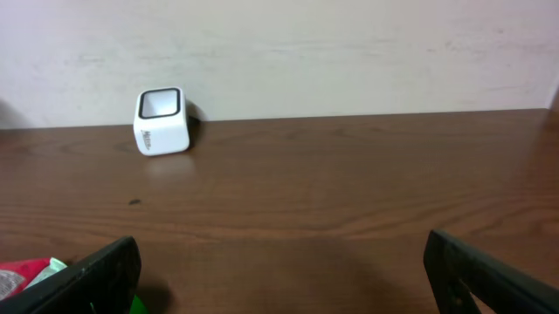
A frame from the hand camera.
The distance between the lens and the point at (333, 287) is 26 centimetres.
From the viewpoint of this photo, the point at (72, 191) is 42 centimetres away.
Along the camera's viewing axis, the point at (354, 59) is 54 centimetres out.
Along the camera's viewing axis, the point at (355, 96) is 58 centimetres out.
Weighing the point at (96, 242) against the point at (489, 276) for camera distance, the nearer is the point at (489, 276).
